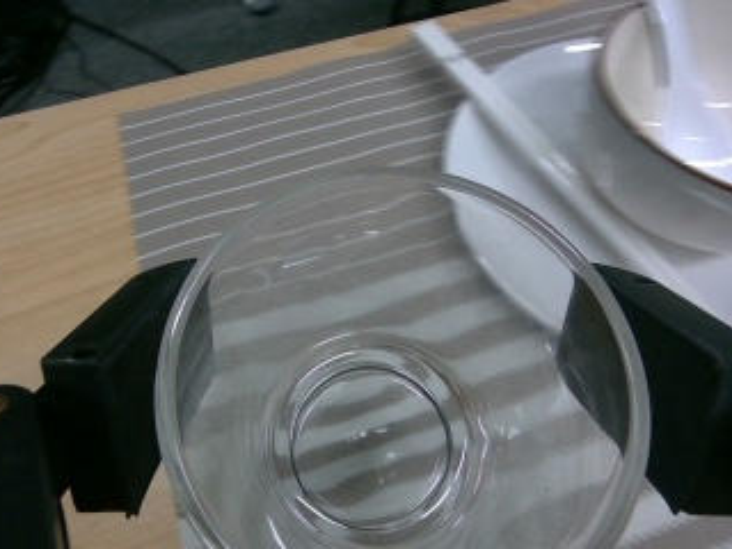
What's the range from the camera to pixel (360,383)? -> ~0.154 m.
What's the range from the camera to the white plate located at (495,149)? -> ~0.249 m.
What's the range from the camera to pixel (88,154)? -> ~0.258 m.
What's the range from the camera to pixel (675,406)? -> ~0.077 m.
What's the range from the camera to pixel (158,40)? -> ~1.181 m.
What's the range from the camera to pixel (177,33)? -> ~1.193 m.
